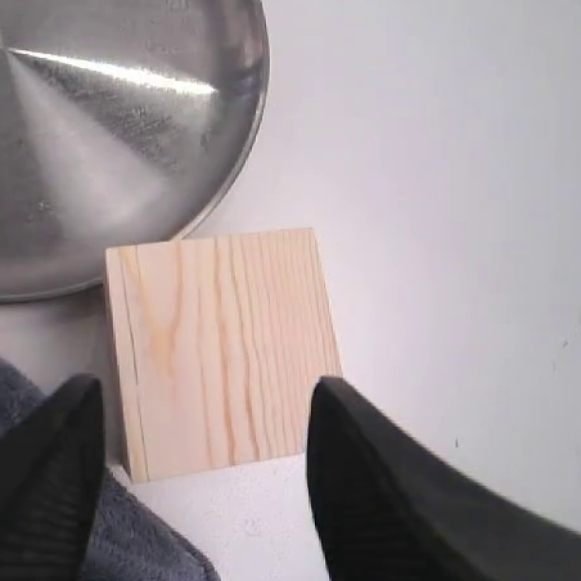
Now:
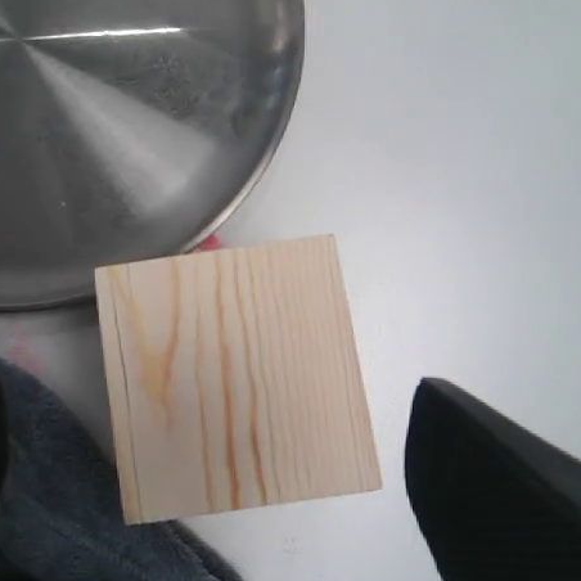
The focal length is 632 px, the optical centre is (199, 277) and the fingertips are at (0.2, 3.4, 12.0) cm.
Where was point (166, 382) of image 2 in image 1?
[171, 353]
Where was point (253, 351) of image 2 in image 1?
[247, 326]
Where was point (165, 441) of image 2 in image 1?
[170, 406]
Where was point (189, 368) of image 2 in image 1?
[192, 341]
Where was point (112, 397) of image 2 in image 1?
[121, 368]
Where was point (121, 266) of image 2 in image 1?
[130, 247]
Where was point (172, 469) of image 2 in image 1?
[177, 431]
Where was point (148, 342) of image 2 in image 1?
[155, 317]
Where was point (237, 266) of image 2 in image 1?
[232, 251]
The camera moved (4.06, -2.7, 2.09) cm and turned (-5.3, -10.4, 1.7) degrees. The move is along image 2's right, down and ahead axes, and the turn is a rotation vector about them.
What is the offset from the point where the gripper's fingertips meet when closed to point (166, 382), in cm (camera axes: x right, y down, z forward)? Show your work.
Same point in image 1: (171, 353)
Lens distortion: small
Without the rotation = (171, 353) rotated by (5.3, 10.4, -1.7) degrees = (288, 294)
Parallax in x = 288 - 166 = 122 px
Pixels from centre = 288 - 199 = 89 px
Depth = (focal length × move right - pixels from centre × move ahead) / parallax = (632 × 4.06 - 89 × 2.09) / 122 = (2565.92 - 186.01) / 122 = 2379.91 / 122 = 19.5 cm
Right of the camera = (x - centre x) × depth / focal length = (166 - 199) × 19.5 / 632 = -1.0 cm
Down from the camera = (y - centre y) × depth / focal length = (382 - 277) × 19.5 / 632 = 3.2 cm
From the fingertips = (right, down, depth) - fingertips = (-1.0, 3.2, 19.5) - (0.2, 3.4, 12.0) = (-1.2, -0.2, 7.5) cm
Between the fingers? no
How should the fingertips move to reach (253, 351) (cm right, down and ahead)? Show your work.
Same point in image 1: (247, 326)
Lens distortion: small
Without the rotation = (247, 326) rotated by (5.3, 10.4, -1.7) degrees = (366, 265)
Parallax in x = 366 - 253 = 113 px
Pixels from centre = 366 - 199 = 167 px
Depth = (focal length × move right - pixels from centre × move ahead) / parallax = (632 × 4.06 - 167 × 2.09) / 113 = (2565.92 - 349.03) / 113 = 2216.89 / 113 = 19.6 cm
Right of the camera = (x - centre x) × depth / focal length = (253 - 199) × 19.6 / 632 = 1.7 cm
Down from the camera = (y - centre y) × depth / focal length = (351 - 277) × 19.6 / 632 = 2.3 cm
From the fingertips = (right, down, depth) - fingertips = (1.7, 2.3, 19.6) - (0.2, 3.4, 12.0) = (1.5, -1.1, 7.6) cm
Between the fingers? no
